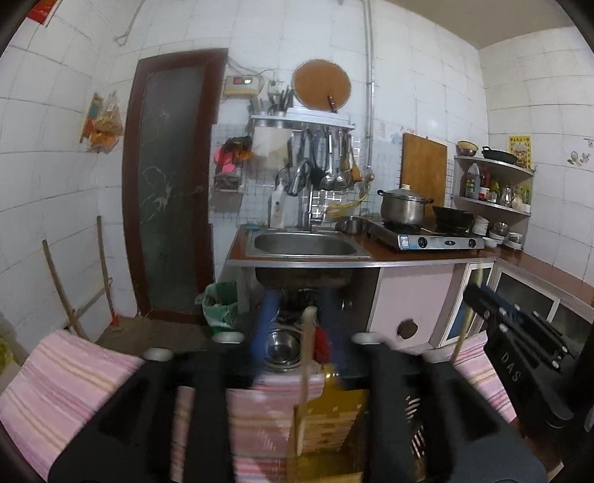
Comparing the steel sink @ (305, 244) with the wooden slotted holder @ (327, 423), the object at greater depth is the steel sink.
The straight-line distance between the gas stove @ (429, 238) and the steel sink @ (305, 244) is 24.1 inches.
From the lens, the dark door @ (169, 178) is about 48.7 inches away.
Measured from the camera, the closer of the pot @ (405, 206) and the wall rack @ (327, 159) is the pot.
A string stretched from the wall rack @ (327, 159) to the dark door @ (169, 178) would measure 37.7 inches.
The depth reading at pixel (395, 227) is 43.6 inches.
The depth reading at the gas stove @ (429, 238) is 39.7 inches.
